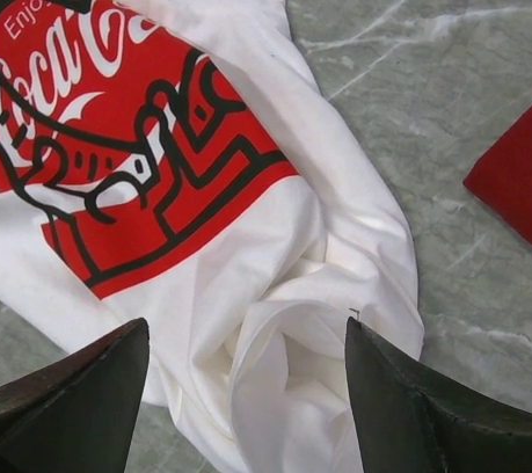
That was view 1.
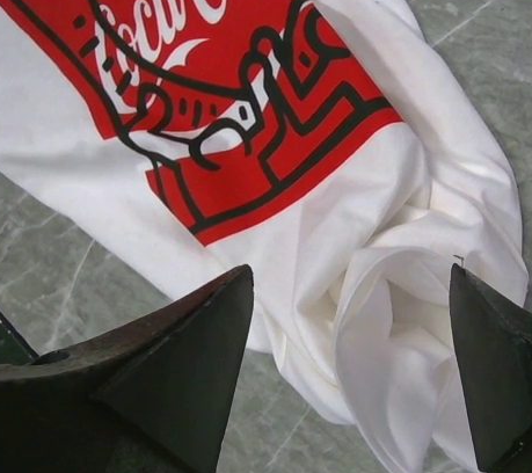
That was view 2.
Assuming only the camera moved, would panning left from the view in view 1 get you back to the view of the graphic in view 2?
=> yes
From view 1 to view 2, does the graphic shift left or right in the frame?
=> right
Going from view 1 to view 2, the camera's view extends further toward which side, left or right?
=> left
